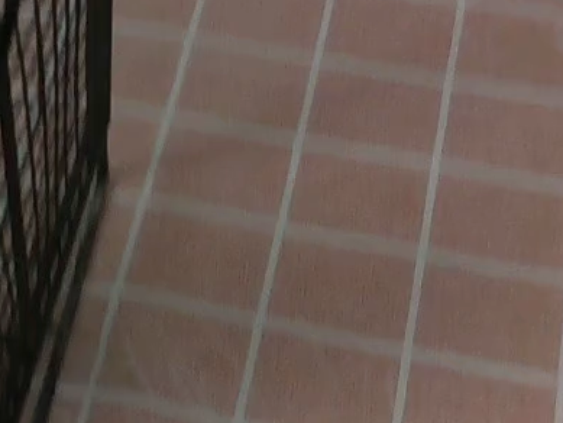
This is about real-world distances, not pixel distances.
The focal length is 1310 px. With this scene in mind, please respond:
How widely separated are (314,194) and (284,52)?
6.7cm

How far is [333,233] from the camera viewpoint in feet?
1.576

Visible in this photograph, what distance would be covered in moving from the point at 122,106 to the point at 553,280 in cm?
16.9

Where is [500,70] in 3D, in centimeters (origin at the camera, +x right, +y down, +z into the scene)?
(8.3, -5.4, 53.3)

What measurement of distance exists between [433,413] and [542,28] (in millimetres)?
180

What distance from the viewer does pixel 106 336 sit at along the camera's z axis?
1.458ft

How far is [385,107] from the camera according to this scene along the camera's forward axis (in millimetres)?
516

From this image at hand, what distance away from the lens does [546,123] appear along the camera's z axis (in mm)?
520

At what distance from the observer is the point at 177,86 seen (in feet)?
1.670

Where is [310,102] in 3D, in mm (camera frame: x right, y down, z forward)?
(11, -42, 513)

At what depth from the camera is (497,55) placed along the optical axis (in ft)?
1.759

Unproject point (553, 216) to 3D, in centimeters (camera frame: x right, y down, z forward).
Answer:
(9.7, 0.2, 49.7)

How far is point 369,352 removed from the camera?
455 mm

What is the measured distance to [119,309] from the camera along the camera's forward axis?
45.1 cm

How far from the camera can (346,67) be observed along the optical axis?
524 mm
